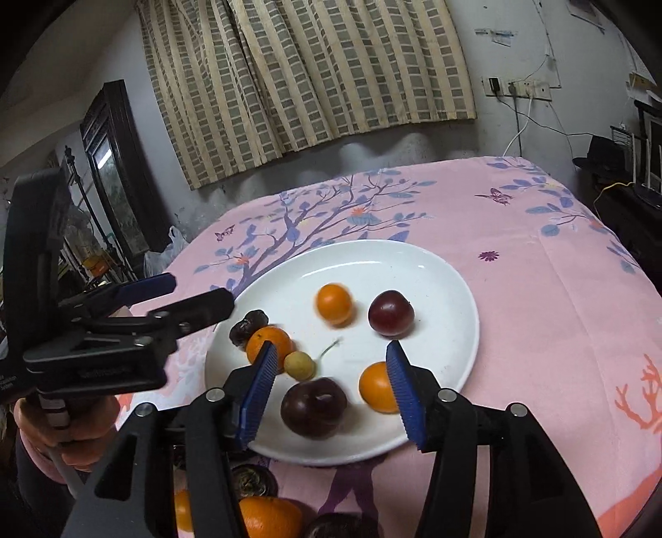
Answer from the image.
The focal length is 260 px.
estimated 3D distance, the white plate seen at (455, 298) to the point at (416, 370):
14.2 cm
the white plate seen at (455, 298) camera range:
21.0 cm
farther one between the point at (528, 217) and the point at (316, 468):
the point at (528, 217)
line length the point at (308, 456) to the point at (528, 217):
40.4 cm
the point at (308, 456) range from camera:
13.4 cm
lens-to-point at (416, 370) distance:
9.3 cm
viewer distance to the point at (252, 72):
71.6 cm
